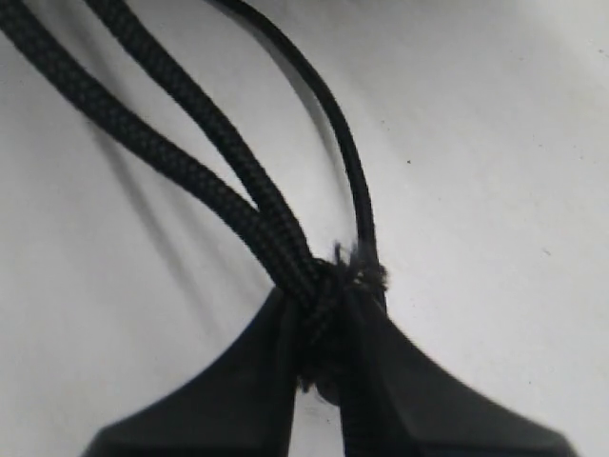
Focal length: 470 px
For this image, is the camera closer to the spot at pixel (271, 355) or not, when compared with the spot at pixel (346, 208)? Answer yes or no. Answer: Yes.
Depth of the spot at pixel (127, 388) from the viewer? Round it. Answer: 20 cm.
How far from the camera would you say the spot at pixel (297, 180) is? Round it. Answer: 22 cm.
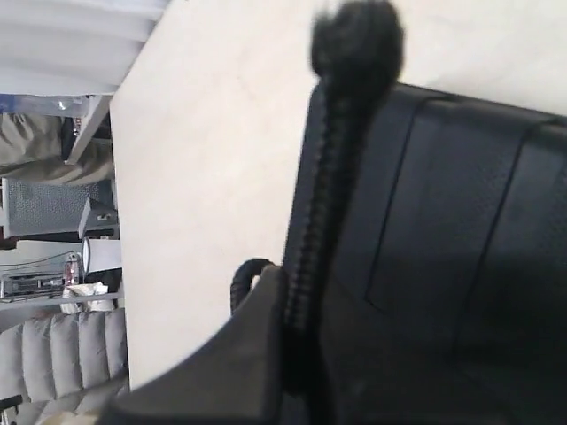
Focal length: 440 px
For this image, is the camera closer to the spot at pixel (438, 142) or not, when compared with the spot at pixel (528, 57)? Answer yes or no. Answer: Yes.
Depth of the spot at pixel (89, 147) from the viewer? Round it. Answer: 100 cm.
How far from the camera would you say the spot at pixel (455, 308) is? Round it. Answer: 13 cm.
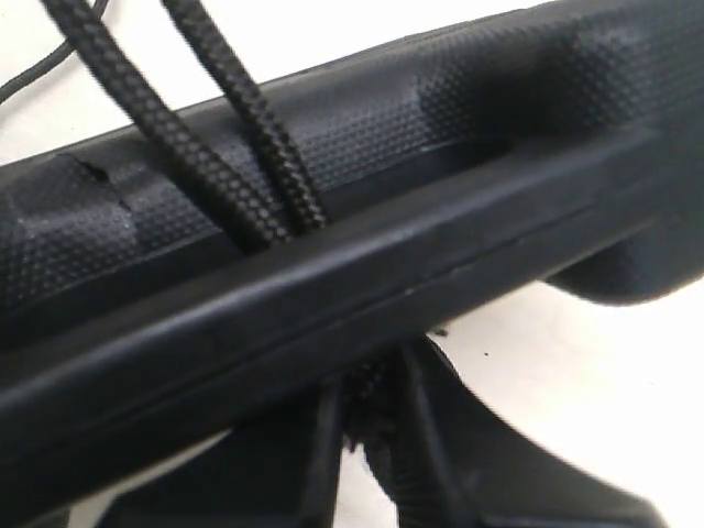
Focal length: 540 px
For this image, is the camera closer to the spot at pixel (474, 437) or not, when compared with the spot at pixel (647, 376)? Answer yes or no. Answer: Yes.
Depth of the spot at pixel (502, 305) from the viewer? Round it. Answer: 27 cm.
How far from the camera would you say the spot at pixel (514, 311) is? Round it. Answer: 27 cm.
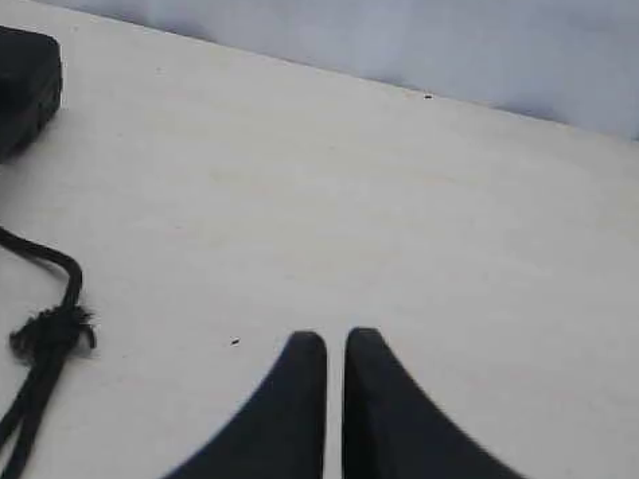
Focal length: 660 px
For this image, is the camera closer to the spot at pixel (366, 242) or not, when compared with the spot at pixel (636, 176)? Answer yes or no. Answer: Yes.
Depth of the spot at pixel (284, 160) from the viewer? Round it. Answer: 51 cm.
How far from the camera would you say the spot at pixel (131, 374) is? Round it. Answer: 33 cm.
